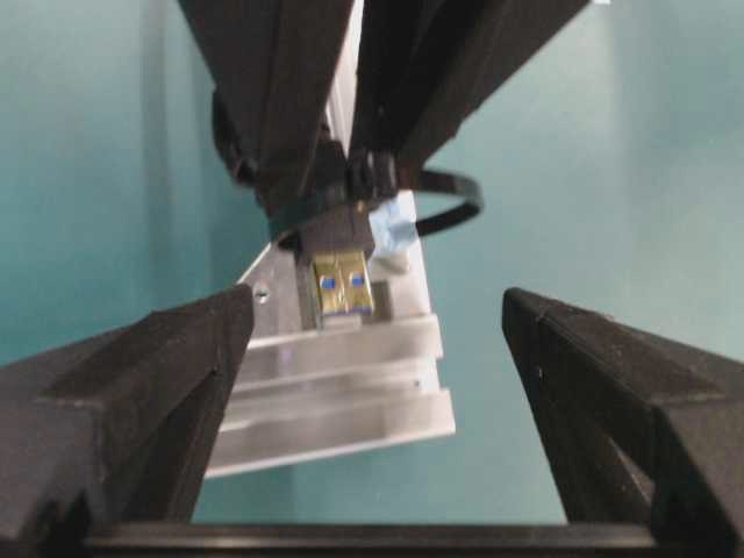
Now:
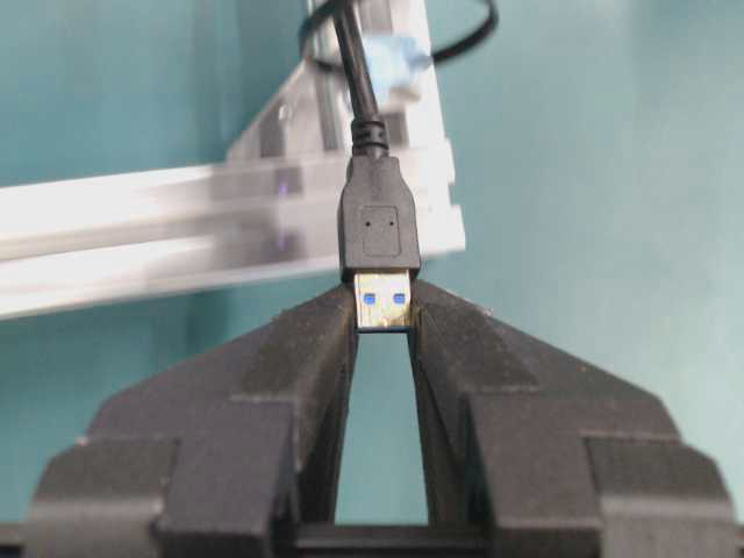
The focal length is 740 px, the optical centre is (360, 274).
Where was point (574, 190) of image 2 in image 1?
hidden
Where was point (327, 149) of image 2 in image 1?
[305, 327]
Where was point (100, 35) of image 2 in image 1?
[69, 194]
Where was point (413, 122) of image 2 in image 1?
[397, 296]
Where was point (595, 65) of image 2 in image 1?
[590, 215]
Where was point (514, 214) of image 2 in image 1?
[508, 375]
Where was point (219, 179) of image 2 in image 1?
hidden
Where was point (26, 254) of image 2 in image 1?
out of view
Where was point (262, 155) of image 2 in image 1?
hidden
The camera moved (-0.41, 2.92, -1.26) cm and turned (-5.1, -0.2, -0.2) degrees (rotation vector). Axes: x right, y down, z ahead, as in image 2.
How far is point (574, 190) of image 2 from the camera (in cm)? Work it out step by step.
Match in image 1: hidden, so can't triangulate
Depth by eye ≈ 23.6 cm
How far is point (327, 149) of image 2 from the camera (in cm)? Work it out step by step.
Match in image 1: (305, 327)
Lens distortion: small
With the camera's turn undone = (305, 327) rotated by (5.1, 0.2, 0.2) degrees = (308, 261)
Disparity in y = 261 - 149 = 112 px
Pixels from centre = 261 - 274 = -13 px
Depth = (focal length * move down - pixels from centre * move ahead) / disparity = (740 * 2.92 - (-13) * (-1.26)) / 112 = (2160.8 - 16.38) / 112 = 2144.42 / 112 = 19.1 cm
